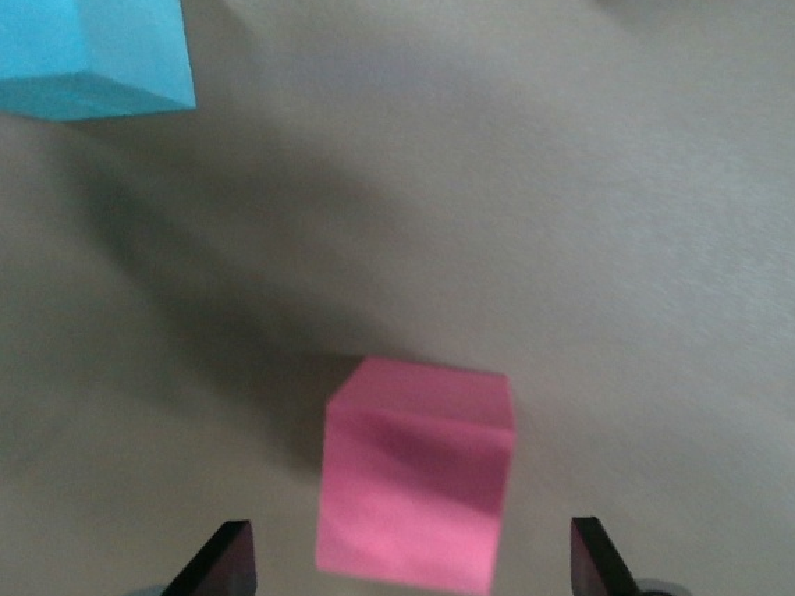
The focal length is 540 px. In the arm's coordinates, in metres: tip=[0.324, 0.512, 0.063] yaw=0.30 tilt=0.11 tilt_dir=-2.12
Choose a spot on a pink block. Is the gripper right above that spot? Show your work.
Pink block: at (419, 435)
Spot straight below the gripper: (415, 519)
Error right in the picture ≈ 0.002 m
Error up in the picture ≈ 0.028 m
Picture right, in the arm's axes = (cos(yaw), sin(yaw)) = (cos(0.30), sin(0.30)) = (0.955, 0.296)
Picture up, in the arm's axes = (-sin(yaw), cos(yaw)) = (-0.296, 0.955)
Move = error right · picture right + error up · picture up = 0.002 · (0.955, 0.296) + 0.028 · (-0.296, 0.955) = (-0.006, 0.027) m
New position = tip + move = (0.324, 0.512) + (-0.006, 0.027) = (0.318, 0.539) m
Distance to move = √((-0.006)² + 0.027²) = 0.028 m
Lined up (within 0.02 m)? 0.028 ≥ 0.02, so no
